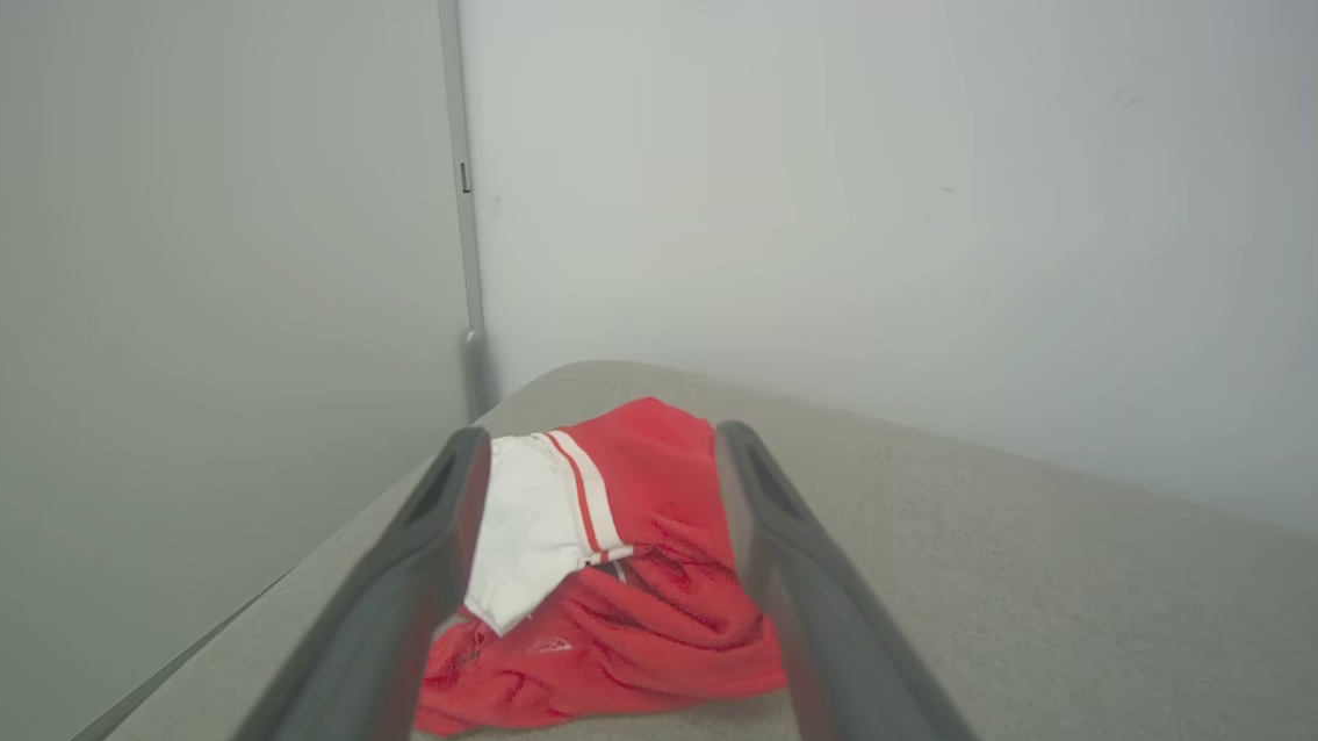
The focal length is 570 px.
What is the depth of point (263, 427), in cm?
58.0
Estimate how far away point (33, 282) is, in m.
0.383
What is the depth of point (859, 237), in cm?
57.7
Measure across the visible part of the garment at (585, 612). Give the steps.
Actual span ≈ 14.8 cm
Edge pixels: (555, 432), (602, 712)
Span in pixels = √((602 − 555)² + (712 − 432)²) = 284 px
